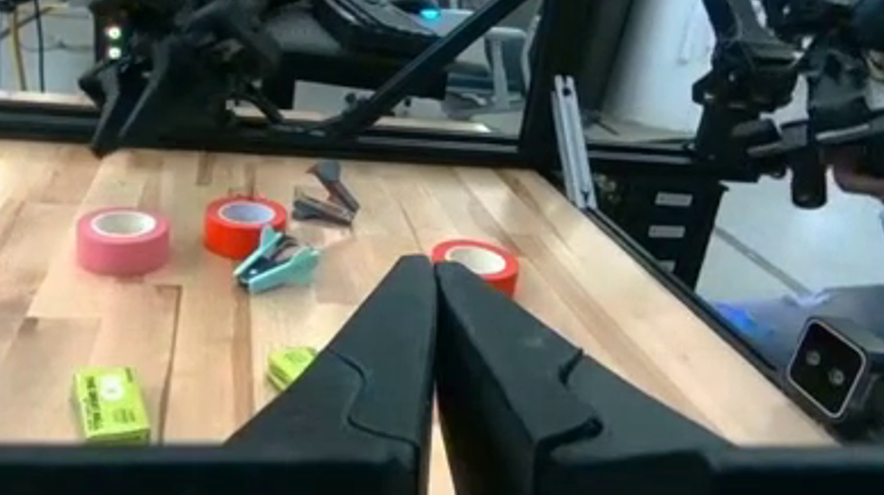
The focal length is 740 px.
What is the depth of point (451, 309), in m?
0.09
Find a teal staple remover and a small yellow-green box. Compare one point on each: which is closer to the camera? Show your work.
Teal staple remover: pixel (279, 265), depth ≈ 51.3 cm
Small yellow-green box: pixel (108, 386), depth ≈ 36.4 cm
Depths: 36.4 < 51.3
Answer: small yellow-green box
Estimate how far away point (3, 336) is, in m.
0.42
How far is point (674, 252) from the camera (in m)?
0.91
